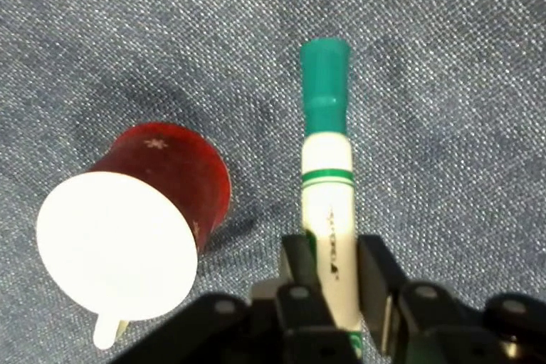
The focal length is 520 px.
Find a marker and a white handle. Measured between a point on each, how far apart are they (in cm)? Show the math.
Marker: pixel (327, 180), depth ≈ 17.7 cm
White handle: pixel (109, 326), depth ≈ 30.9 cm
Difference across the image ≈ 13.2 cm
Depth difference = 30.9 − 17.7 = 13.2 cm
Total distance = √(difference across the image² + depth difference²) = √(13.2² + 13.2²) = 18.7 cm
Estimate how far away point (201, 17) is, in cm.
30.7
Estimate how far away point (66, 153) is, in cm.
36.4
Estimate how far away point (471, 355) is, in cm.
9.6
